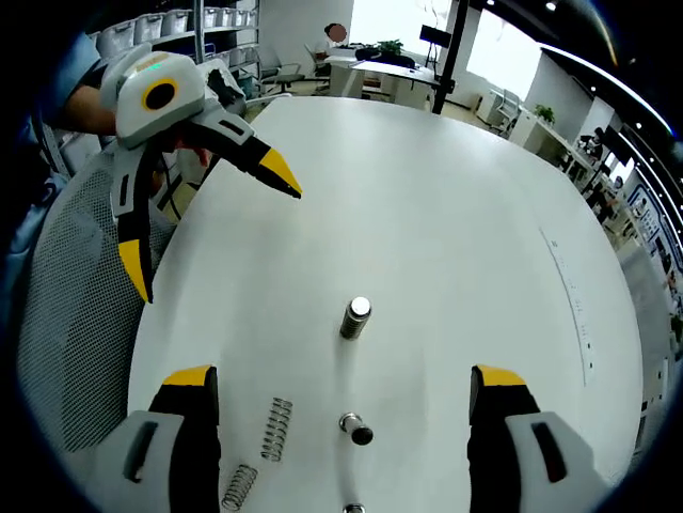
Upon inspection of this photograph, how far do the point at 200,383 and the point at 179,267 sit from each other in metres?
0.17

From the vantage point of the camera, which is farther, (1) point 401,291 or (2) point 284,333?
(1) point 401,291

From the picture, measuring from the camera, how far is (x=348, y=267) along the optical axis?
0.21m

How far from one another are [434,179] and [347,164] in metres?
0.14

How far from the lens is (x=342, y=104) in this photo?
0.48 m

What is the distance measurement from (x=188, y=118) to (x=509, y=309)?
1.222 ft

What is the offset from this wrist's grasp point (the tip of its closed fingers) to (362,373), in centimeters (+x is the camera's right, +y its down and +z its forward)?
(0.9, 2.5, 3.9)

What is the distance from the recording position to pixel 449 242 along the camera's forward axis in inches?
9.74

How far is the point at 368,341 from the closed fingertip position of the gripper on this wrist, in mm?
56

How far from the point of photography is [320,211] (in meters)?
0.25

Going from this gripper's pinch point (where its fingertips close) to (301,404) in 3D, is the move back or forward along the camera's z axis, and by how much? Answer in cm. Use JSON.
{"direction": "forward", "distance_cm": 2.1}

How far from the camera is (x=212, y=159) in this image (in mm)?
771

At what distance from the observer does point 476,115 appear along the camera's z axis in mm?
3083

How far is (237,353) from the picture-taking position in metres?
0.16

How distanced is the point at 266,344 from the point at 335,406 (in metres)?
0.07

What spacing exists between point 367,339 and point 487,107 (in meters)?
4.58

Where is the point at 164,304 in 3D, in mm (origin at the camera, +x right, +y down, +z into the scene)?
(-183, 40, 172)

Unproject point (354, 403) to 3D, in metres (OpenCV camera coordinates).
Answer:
(0.007, 0.107, 0.151)

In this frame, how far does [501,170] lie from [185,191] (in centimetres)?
183.2

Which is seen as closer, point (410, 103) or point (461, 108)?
point (410, 103)

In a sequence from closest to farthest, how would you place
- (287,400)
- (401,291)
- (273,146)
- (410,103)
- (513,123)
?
(287,400) < (401,291) < (273,146) < (410,103) < (513,123)

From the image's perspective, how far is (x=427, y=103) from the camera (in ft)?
7.66

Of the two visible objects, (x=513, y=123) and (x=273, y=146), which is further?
(x=513, y=123)

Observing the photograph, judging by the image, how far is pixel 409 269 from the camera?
0.22 meters

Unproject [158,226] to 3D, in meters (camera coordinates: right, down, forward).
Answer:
(-0.233, -0.048, 0.206)

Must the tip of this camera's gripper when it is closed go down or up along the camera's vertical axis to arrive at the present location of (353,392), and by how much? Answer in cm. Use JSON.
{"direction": "down", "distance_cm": 3.8}

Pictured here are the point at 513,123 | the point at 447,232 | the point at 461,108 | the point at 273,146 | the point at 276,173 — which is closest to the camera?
the point at 276,173
